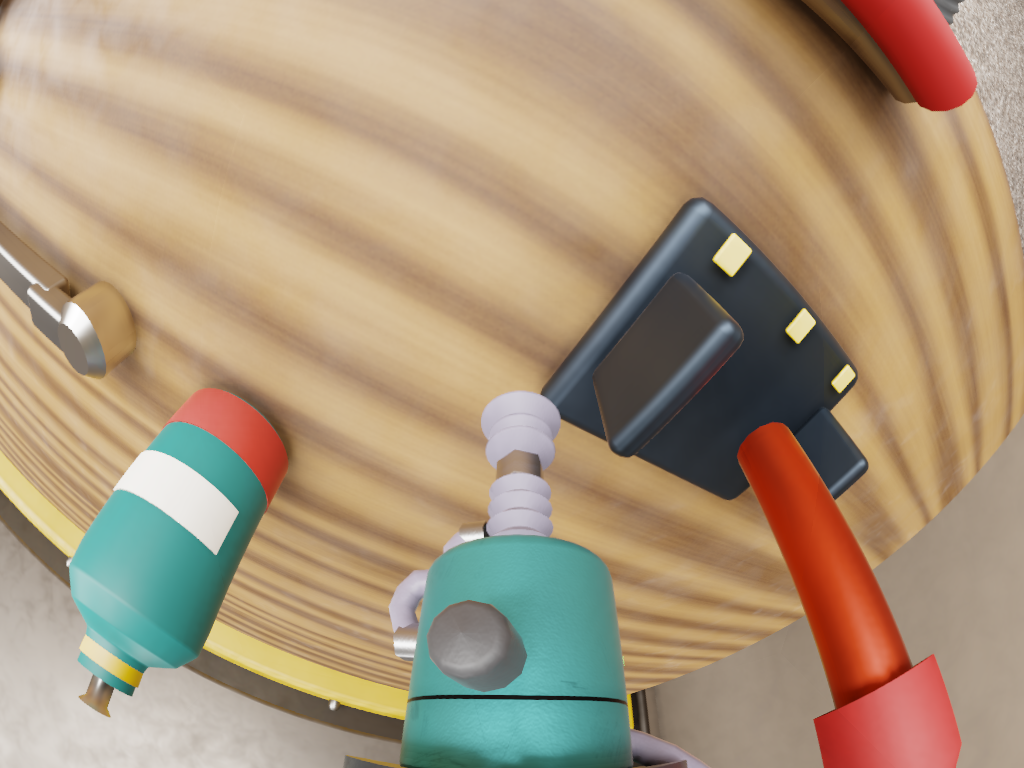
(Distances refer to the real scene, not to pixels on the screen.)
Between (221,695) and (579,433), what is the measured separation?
1.022m

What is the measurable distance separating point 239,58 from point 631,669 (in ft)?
2.121

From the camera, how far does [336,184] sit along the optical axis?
0.381ft

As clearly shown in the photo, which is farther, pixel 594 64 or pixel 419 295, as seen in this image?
pixel 419 295

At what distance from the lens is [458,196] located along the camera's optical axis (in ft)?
0.393

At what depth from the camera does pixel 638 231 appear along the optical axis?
0.408ft

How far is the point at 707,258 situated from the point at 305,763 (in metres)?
1.106

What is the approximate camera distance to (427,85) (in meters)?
0.098

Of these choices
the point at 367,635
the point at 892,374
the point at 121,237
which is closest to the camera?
the point at 121,237

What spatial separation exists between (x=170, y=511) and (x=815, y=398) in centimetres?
27.3

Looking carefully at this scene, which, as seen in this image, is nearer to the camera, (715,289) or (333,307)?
(715,289)

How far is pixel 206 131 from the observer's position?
98 mm

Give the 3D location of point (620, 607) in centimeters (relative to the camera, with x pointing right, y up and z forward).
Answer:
(9.0, -18.5, 28.5)

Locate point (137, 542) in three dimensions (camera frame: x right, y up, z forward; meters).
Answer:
(-0.133, -0.056, 0.088)

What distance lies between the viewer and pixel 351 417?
0.174 meters

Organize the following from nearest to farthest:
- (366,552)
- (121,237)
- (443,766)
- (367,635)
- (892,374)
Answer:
(443,766)
(121,237)
(892,374)
(366,552)
(367,635)

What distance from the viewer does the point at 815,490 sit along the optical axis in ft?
0.287

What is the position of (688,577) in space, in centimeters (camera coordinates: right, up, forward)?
(13.5, -14.8, 25.8)

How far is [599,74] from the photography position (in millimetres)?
95

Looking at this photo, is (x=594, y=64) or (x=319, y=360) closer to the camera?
(x=594, y=64)

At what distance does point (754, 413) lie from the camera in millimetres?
150

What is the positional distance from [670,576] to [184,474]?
0.303 metres

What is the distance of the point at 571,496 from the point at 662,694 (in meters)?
2.538
